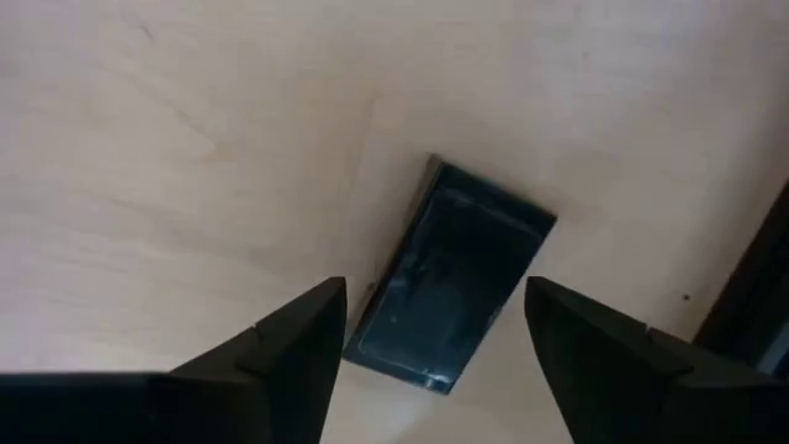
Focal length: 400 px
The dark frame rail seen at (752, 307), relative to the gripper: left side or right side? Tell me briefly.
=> Confirmed: right.
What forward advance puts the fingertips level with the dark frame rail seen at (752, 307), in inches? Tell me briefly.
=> About 0.6 in along the axis.
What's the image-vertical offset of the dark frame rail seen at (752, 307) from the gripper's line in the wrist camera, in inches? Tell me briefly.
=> Should be 0.6 in down.
